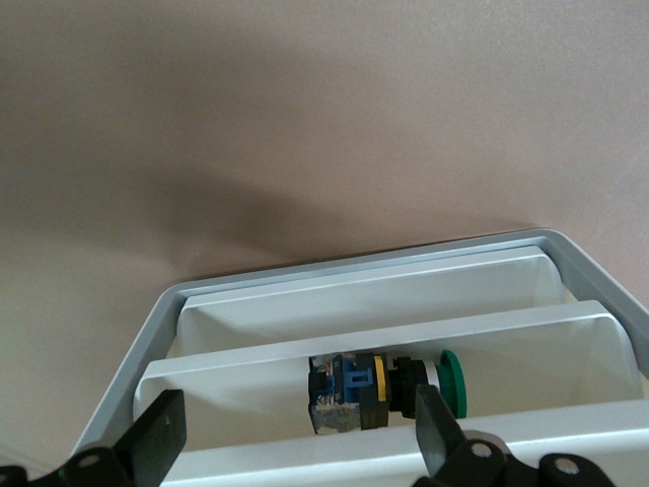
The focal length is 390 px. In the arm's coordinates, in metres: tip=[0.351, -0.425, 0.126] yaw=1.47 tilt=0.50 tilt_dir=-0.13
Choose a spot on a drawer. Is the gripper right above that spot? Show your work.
Drawer: at (384, 350)
Going straight down, the gripper lands at: (313, 232)
Offset right in the image ≈ 0.040 m
Offset up in the image ≈ -0.017 m
Image right, in the arm's axes = (cos(yaw), sin(yaw)) = (cos(1.47), sin(1.47)) = (0.101, 0.995)
Image up, in the arm's axes = (-sin(yaw), cos(yaw)) = (-0.995, 0.101)
Move = offset right * image right + offset up * image up = 0.040 * (0.101, 0.995) + (-0.017) * (-0.995, 0.101) = (0.021, 0.038) m
New position = tip + move = (0.351, -0.425) + (0.021, 0.038) = (0.372, -0.387) m
Distance to move = sqrt(0.021^2 + 0.038^2) = 0.043 m
Lined up (within 0.02 m)? 0.043 >= 0.02, so no
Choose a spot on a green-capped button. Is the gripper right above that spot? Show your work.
Green-capped button: at (390, 384)
Going straight down, the gripper lands at: (313, 232)
Offset right in the image ≈ 0.042 m
Offset up in the image ≈ -0.023 m
Image right, in the arm's axes = (cos(yaw), sin(yaw)) = (cos(1.47), sin(1.47)) = (0.101, 0.995)
Image up, in the arm's axes = (-sin(yaw), cos(yaw)) = (-0.995, 0.101)
Move = offset right * image right + offset up * image up = 0.042 * (0.101, 0.995) + (-0.023) * (-0.995, 0.101) = (0.027, 0.039) m
New position = tip + move = (0.351, -0.425) + (0.027, 0.039) = (0.378, -0.386) m
Distance to move = sqrt(0.027^2 + 0.039^2) = 0.047 m
Lined up (within 0.02 m)? 0.047 >= 0.02, so no
